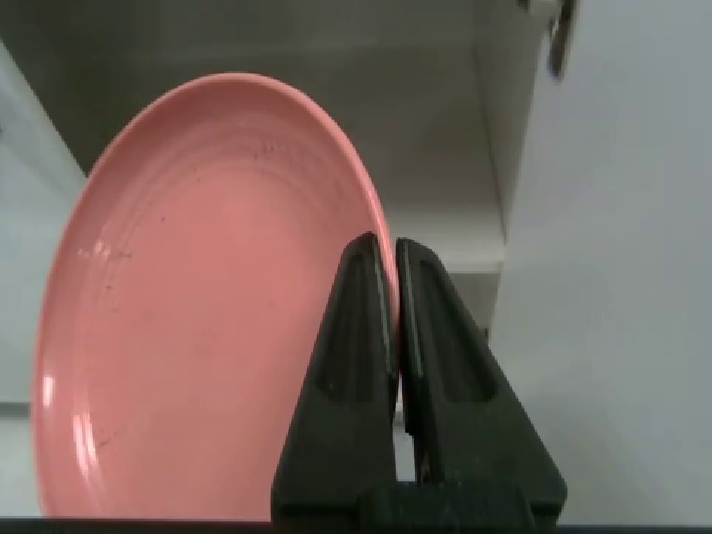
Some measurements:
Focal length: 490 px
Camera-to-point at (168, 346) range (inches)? About 7.4 in.
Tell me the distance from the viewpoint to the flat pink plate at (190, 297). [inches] About 7.3 in.
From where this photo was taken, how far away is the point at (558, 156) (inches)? About 12.5 in.
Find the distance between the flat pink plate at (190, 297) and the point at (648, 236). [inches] About 7.8 in.
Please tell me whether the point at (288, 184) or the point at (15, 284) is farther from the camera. The point at (15, 284).
